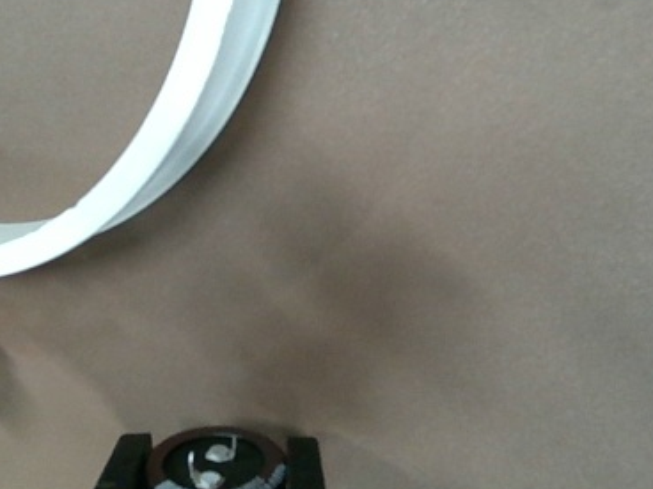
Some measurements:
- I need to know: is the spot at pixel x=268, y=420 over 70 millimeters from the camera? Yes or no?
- yes
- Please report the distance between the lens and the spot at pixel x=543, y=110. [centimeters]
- 13.1 centimeters
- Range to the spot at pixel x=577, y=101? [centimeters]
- 12.9 centimeters
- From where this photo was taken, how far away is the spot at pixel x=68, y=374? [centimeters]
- 17.6 centimeters
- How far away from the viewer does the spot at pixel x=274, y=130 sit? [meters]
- 0.143 meters
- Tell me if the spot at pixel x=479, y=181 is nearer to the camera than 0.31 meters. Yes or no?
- yes
